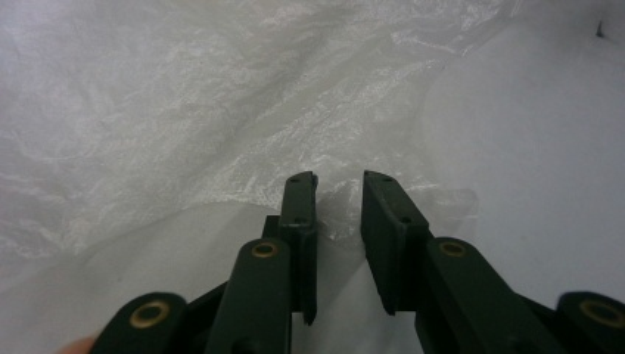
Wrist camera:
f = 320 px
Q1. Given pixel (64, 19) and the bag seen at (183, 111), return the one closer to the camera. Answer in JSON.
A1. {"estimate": "bag seen at (183, 111)"}

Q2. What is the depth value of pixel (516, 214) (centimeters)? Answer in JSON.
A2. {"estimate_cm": 11.2}

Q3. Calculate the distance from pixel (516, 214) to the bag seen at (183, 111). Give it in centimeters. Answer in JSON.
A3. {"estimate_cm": 12.3}

